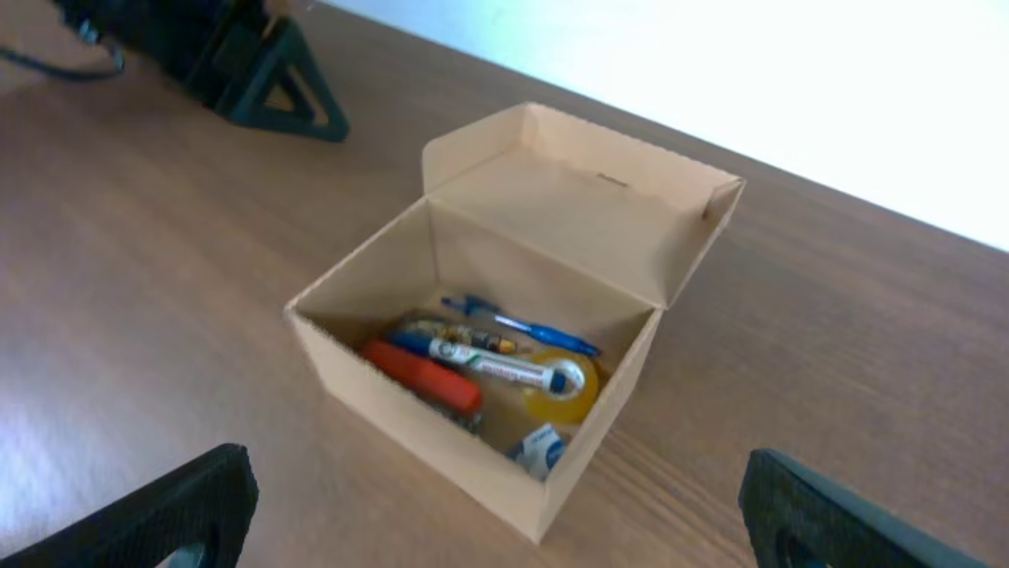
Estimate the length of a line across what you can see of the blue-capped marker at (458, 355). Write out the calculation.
Physical size ≈ 13.6 cm
Edge pixels: (390, 337), (567, 384)
Size in pixels = √((567 - 390)² + (384 - 337)²) = 183 px
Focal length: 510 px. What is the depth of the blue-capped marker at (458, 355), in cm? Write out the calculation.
Depth = focal length × physical size / size in pixels = 510 × 13.6 / 183 = 37.9 cm
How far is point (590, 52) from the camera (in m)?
0.64
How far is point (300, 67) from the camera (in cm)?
29.6
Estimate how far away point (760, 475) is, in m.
0.09
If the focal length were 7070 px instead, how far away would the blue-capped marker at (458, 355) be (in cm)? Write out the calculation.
Depth = focal length × physical size / size in pixels = 7070 × 13.6 / 183 = 525.4 cm
